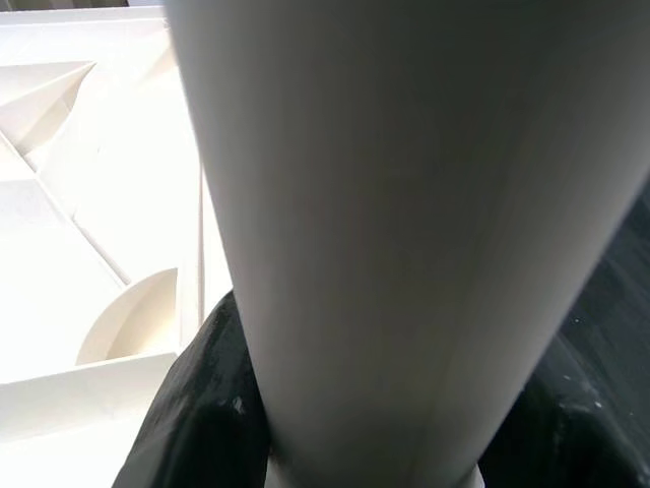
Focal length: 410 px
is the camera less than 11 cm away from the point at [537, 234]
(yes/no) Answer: Yes.
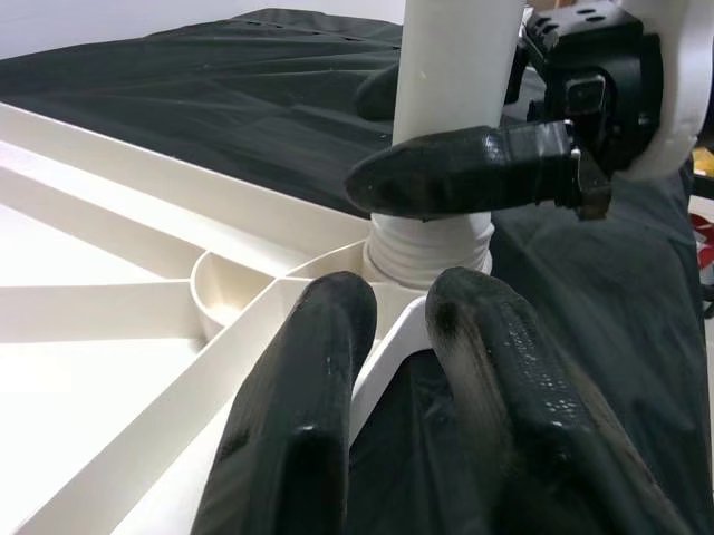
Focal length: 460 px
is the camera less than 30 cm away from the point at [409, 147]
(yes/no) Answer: Yes.
